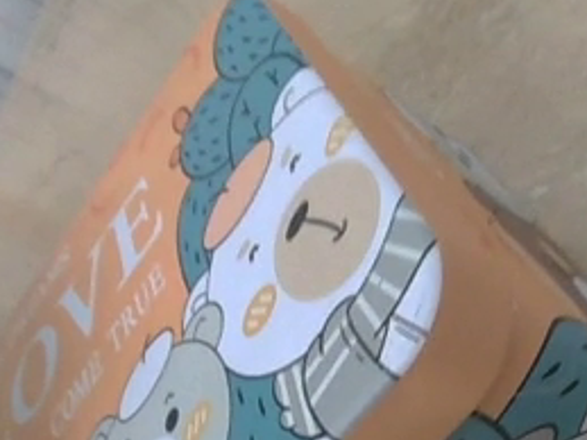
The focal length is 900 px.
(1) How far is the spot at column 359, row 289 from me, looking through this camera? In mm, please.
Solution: Somewhere near 120 millimeters.
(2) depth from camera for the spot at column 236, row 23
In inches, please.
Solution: It's about 7.6 inches away.
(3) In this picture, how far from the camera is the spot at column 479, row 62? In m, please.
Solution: Looks like 0.247 meters.
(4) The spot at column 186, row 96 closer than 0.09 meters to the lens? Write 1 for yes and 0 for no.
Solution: 0
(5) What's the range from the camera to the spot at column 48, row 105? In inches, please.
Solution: Around 23.9 inches.
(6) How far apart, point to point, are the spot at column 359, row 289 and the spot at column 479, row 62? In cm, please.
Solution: approx 14.3 centimeters
